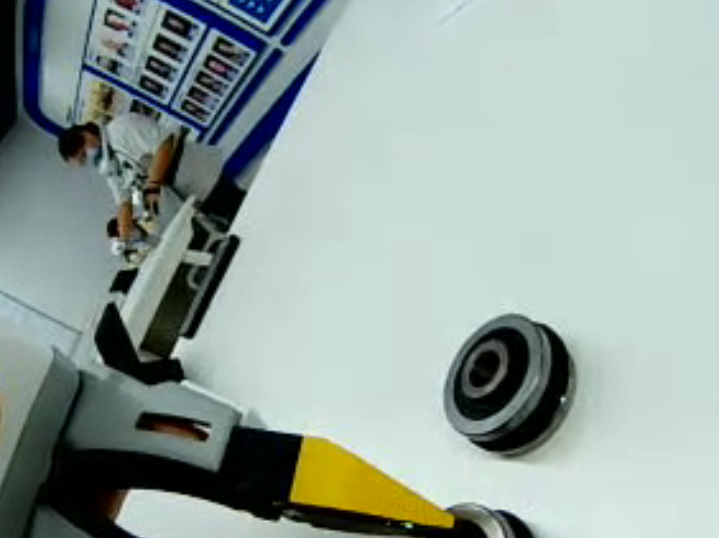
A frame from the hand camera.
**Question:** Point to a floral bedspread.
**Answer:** floral bedspread not visible

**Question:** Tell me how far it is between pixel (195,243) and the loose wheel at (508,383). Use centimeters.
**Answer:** approx. 222.6 centimeters

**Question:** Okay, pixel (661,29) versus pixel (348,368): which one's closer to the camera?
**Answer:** pixel (661,29)

